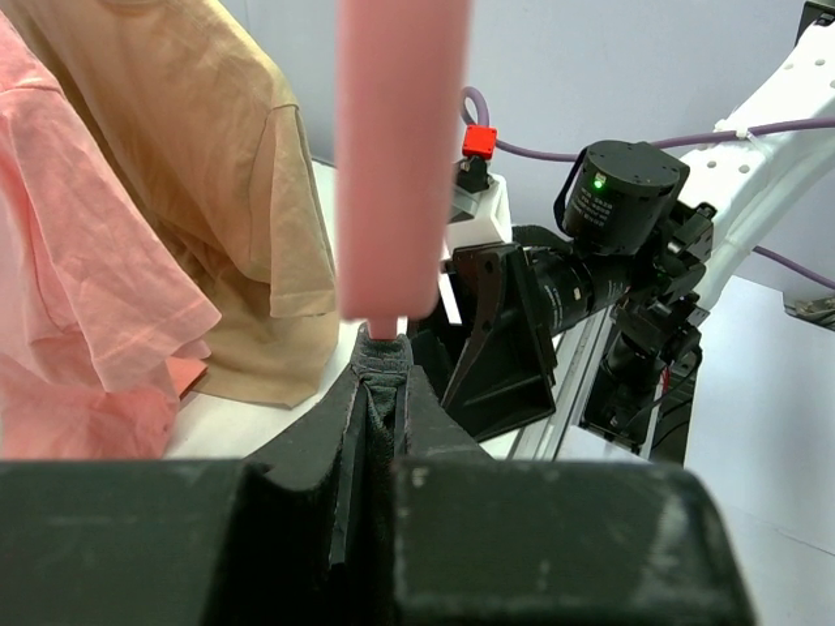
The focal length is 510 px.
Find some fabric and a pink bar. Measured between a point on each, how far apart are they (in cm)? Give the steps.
Fabric: at (189, 111), depth ≈ 47.1 cm
Pink bar: at (401, 48), depth ≈ 7.7 cm
Gap across the image ≈ 25.1 cm
Depth gap = 47.1 - 7.7 = 39.4 cm
Total distance = sqrt(gap across the image^2 + depth gap^2) = sqrt(25.1^2 + 39.4^2) = 46.7 cm
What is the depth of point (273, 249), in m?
0.466
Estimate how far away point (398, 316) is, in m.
0.105
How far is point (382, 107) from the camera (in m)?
0.082
